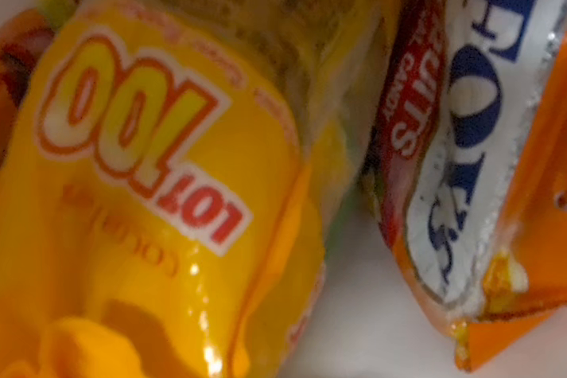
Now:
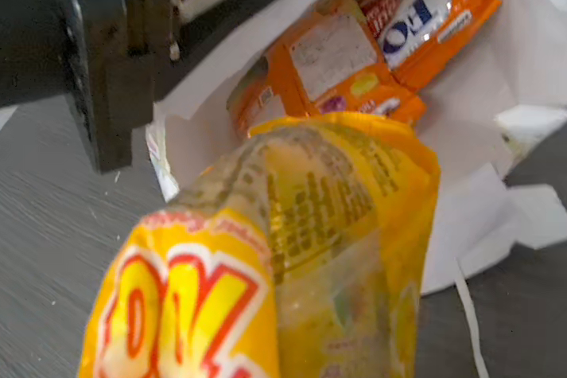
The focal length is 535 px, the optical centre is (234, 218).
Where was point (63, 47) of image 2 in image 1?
moved
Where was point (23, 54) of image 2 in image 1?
moved
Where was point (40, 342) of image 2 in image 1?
out of view
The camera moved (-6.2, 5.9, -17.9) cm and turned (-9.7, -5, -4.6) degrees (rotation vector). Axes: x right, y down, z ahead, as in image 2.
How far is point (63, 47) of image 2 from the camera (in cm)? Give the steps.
In image 1: it moved, so can't triangulate
Estimated depth: about 16.7 cm
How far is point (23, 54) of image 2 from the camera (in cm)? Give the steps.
In image 1: it moved, so can't triangulate
Estimated depth: about 16.4 cm
